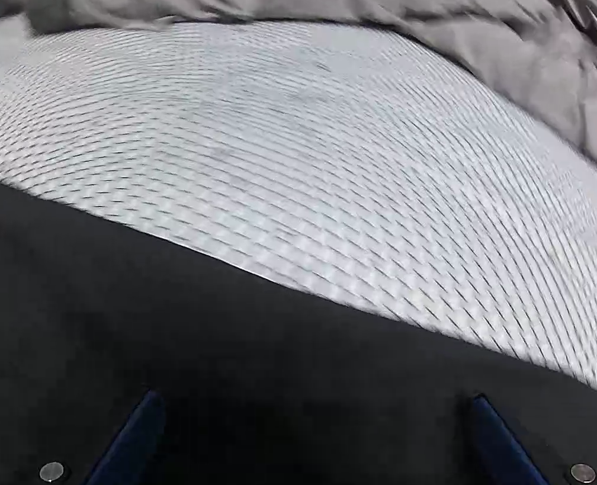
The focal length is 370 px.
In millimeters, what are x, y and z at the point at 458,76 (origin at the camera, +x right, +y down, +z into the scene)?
(149, -164, 299)

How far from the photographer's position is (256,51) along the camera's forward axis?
0.984 feet

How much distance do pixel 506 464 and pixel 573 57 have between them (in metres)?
0.38

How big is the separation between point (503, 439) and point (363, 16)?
1.307ft

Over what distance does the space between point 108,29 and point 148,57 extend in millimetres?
121

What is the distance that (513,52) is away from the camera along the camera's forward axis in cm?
28.1

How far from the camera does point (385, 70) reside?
0.955 ft

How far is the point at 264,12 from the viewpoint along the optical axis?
0.34m

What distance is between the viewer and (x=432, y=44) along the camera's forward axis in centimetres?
32.3

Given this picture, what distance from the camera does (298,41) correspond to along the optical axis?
1.019 feet

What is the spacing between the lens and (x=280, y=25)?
1.077 feet

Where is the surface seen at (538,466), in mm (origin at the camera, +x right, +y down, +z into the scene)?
(58, 52, 60)

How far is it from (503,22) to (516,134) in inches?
5.71

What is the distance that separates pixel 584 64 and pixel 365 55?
23.1cm

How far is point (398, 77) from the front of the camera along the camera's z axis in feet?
0.94

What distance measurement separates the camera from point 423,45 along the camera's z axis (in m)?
0.33

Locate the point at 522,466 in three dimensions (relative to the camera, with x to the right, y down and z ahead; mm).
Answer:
(56, 54, 64)
